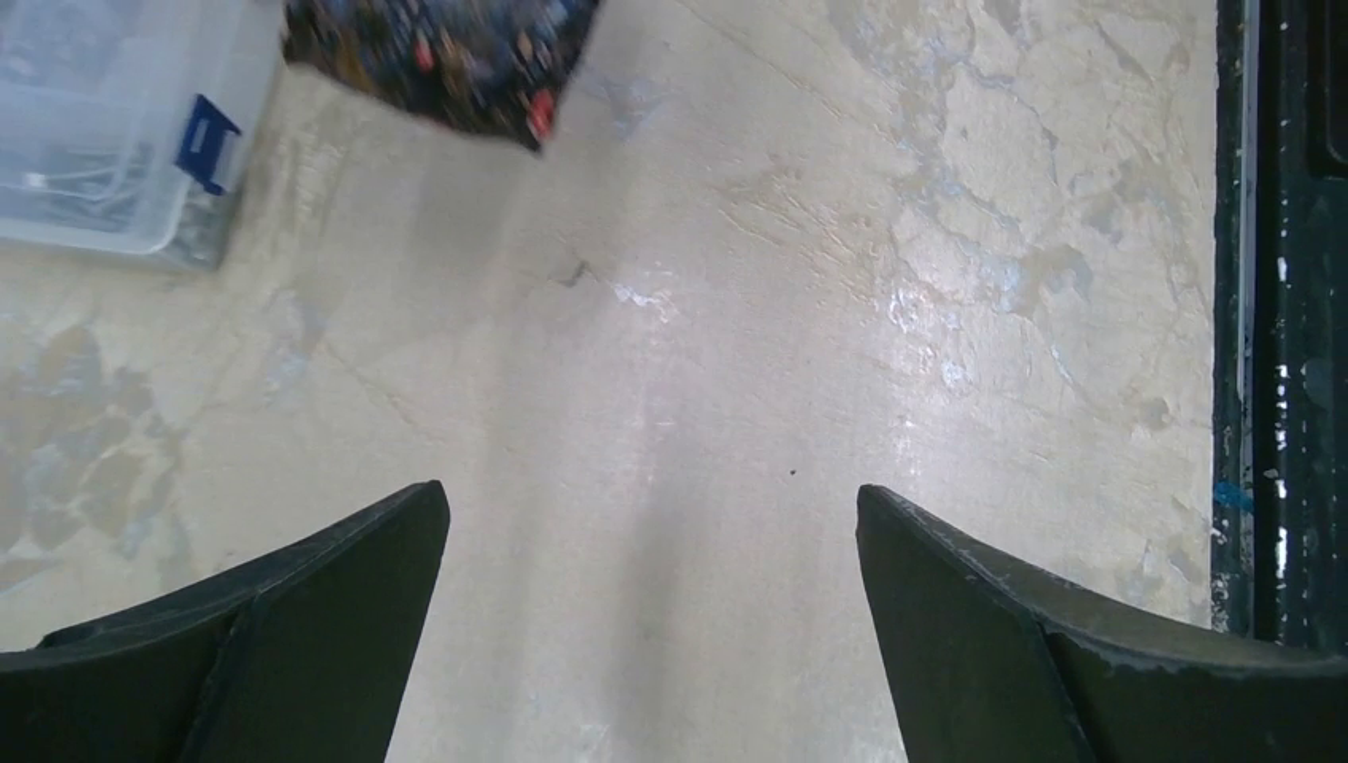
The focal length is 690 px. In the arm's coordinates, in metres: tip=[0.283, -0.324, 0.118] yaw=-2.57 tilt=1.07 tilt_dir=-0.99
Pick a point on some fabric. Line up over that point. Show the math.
Fabric: at (464, 62)
Spot straight below the gripper: (663, 518)
Offset right in the image ≈ -0.045 m
Offset up in the image ≈ 0.100 m
Image right, in the arm's axes = (cos(yaw), sin(yaw)) = (cos(-2.57), sin(-2.57)) = (-0.841, -0.541)
Image up, in the arm's axes = (-sin(yaw), cos(yaw)) = (0.541, -0.841)
Move = offset right · image right + offset up · image up = -0.045 · (-0.841, -0.541) + 0.100 · (0.541, -0.841) = (0.092, -0.060) m
Target = tip + move = (0.283, -0.324) + (0.092, -0.060) = (0.375, -0.384) m
Length of the move = √(0.092² + (-0.060)²) = 0.110 m
Lined up before the move (within 0.02 m)? 0.110 ≥ 0.02, so no
